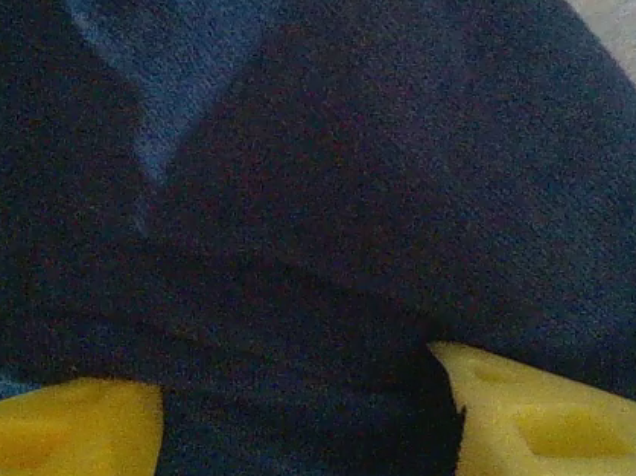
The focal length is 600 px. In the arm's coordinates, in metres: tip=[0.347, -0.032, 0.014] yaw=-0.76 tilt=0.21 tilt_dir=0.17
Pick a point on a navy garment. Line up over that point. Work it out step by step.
Navy garment: pixel (195, 98)
Where the gripper would land: (284, 374)
Offset right in the image ~ -0.011 m
Offset up in the image ~ 0.045 m
Image right, in the arm's axes = (cos(yaw), sin(yaw)) = (cos(-0.76), sin(-0.76)) = (0.725, -0.689)
Image up, in the arm's axes = (-sin(yaw), cos(yaw)) = (0.689, 0.725)
Move = offset right * image right + offset up * image up = -0.011 * (0.725, -0.689) + 0.045 * (0.689, 0.725) = (0.023, 0.040) m
Goal = tip + move = (0.347, -0.032) + (0.023, 0.040) = (0.370, 0.008) m
Distance to move = sqrt(0.023**2 + 0.040**2) = 0.046 m
Lined up before moving (within 0.02 m)? 0.046 >= 0.02, so no
